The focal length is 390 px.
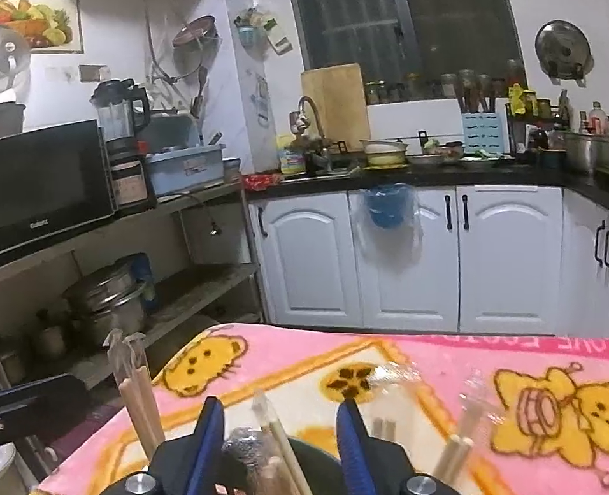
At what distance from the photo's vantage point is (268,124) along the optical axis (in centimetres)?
202.7

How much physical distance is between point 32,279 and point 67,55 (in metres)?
0.879

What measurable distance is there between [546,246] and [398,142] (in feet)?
2.757

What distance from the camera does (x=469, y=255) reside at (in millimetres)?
1371

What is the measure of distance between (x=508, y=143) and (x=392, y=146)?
0.572m

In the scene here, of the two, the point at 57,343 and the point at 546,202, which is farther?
the point at 546,202

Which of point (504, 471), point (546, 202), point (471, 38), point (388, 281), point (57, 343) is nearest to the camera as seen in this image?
point (504, 471)

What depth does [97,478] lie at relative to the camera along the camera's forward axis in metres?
0.344

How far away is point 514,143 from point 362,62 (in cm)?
91.2

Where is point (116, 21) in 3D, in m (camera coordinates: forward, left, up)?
(1.382, 0.791, 1.044)

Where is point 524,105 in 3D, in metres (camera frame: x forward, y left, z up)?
(1.508, -1.000, 0.689)

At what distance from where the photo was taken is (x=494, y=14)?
5.174 feet

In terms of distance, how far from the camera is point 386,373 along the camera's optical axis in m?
0.489

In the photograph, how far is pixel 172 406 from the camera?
48.1 cm

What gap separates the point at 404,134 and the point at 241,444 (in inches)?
73.22

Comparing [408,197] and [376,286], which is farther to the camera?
[376,286]

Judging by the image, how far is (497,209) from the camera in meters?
1.285

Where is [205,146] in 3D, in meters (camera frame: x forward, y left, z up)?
(1.436, 0.370, 0.394)

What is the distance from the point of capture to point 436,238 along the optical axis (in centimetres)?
140.1

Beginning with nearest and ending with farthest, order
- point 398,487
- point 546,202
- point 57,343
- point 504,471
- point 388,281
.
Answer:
point 398,487 < point 504,471 < point 57,343 < point 546,202 < point 388,281

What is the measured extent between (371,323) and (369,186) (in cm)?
57.1

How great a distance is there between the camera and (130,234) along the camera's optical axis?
149.1 centimetres

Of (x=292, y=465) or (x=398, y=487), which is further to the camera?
(x=292, y=465)
